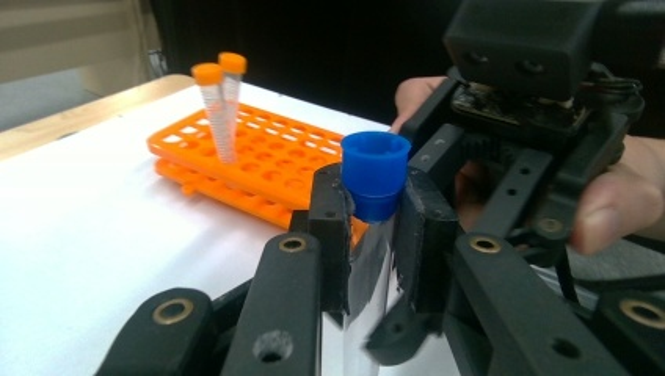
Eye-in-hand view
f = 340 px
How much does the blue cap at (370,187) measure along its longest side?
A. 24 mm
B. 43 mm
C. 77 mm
A.
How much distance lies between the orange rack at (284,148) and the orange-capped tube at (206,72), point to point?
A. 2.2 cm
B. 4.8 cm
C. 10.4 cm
C.
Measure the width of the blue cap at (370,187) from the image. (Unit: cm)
1.6 cm
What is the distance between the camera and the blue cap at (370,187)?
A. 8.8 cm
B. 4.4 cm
A.
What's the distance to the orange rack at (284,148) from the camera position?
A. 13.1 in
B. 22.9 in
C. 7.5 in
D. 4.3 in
A.
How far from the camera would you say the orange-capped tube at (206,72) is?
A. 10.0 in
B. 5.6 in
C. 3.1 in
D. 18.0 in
A.
